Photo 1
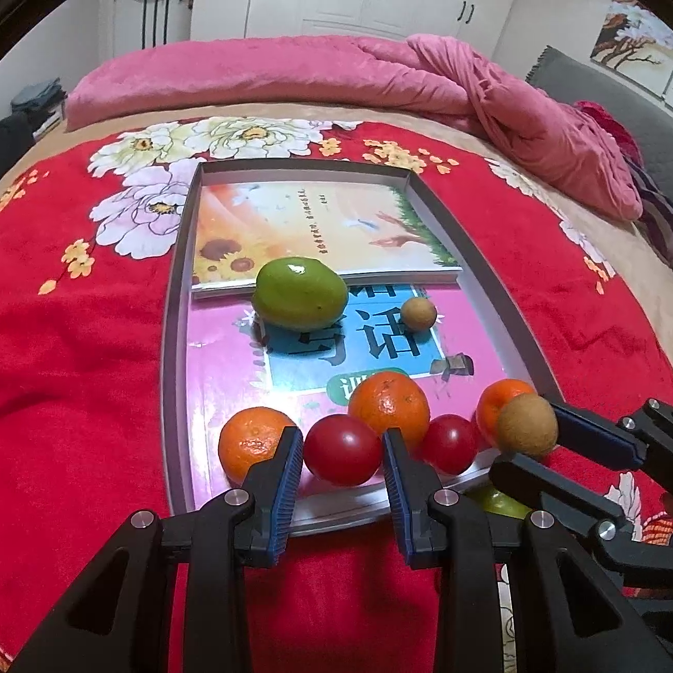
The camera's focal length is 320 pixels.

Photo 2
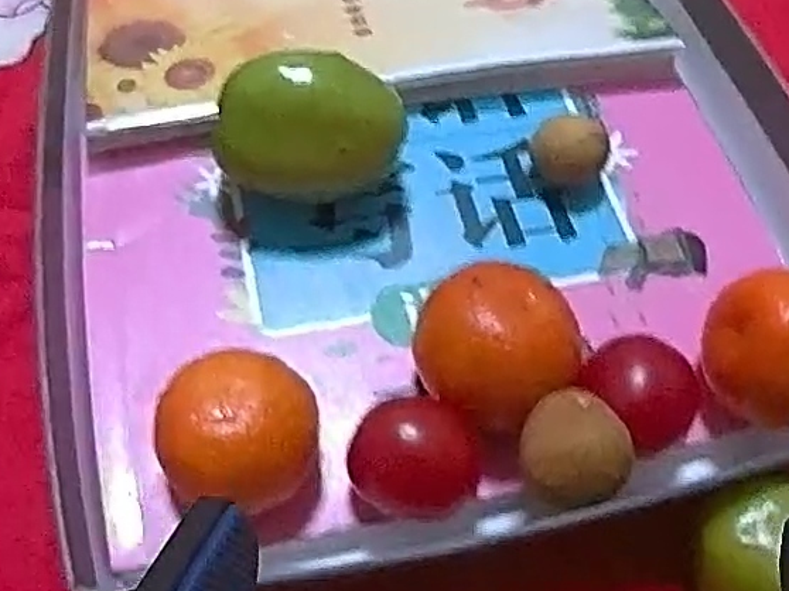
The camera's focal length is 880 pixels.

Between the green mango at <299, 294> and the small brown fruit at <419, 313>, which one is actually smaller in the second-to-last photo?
The small brown fruit.

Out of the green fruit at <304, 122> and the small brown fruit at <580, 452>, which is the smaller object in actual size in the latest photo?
The small brown fruit.

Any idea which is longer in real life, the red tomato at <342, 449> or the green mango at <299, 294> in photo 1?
The green mango.

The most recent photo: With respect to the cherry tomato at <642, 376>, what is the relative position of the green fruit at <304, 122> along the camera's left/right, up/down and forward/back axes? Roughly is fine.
3 inches left, then 3 inches up, then 1 inch forward.

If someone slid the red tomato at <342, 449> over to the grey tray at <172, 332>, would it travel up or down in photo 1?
Up.

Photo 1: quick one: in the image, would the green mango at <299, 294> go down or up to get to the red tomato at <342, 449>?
Down.

